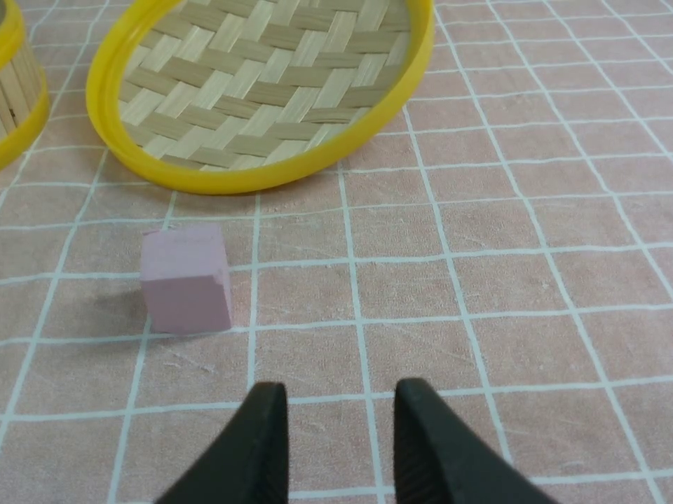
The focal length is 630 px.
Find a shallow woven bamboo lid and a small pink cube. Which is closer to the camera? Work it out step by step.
Shallow woven bamboo lid: at (261, 84), depth: about 41.3 cm
Small pink cube: at (186, 279), depth: about 26.4 cm
Comparison: 26.4 < 41.3
Closer to the camera: small pink cube
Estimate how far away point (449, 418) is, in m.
0.098
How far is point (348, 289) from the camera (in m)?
0.302
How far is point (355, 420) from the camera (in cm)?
25.0
